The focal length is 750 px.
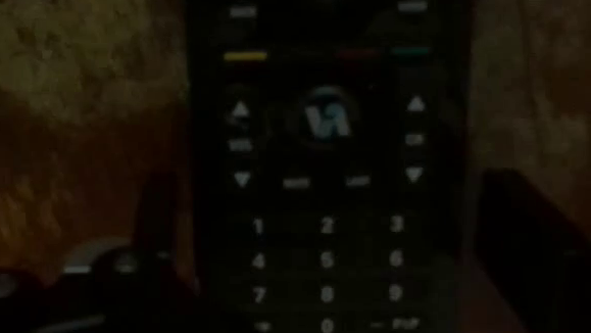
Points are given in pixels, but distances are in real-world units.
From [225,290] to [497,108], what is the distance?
0.246ft

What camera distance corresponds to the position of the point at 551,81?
0.178 meters

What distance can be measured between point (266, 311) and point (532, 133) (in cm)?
7.4

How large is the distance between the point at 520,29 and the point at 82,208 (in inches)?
4.30

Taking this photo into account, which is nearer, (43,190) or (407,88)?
(407,88)

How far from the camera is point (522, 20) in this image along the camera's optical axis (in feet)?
0.569

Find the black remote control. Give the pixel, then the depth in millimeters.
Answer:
(332, 28), 146 millimeters

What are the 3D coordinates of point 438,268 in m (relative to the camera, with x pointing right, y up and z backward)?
(0.029, -0.021, -0.164)

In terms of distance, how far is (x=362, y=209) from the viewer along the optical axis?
0.158m

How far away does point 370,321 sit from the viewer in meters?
0.166

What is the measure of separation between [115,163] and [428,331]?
0.259 ft

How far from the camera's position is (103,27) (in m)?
0.164

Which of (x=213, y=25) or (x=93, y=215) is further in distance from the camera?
(x=93, y=215)

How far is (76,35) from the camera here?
164 millimetres

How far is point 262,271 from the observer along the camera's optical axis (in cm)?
16.0

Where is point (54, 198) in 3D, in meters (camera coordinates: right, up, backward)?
(-0.058, -0.008, -0.175)

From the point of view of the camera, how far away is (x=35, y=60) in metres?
0.165
